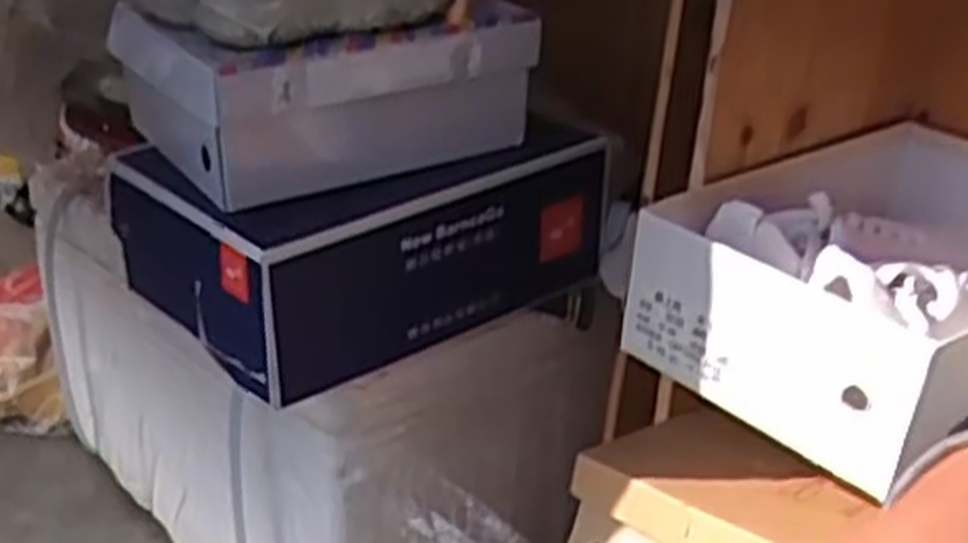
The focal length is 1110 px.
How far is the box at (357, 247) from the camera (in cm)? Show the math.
Endpoints: (126, 282), (600, 244)
Real span ≈ 37.9 cm
Apparent span = √((600 − 126)² + (282 − 244)²) = 476 px
Depth = focal length × real span ÷ apparent span = 1110 × 37.9 ÷ 476 = 88.4 cm
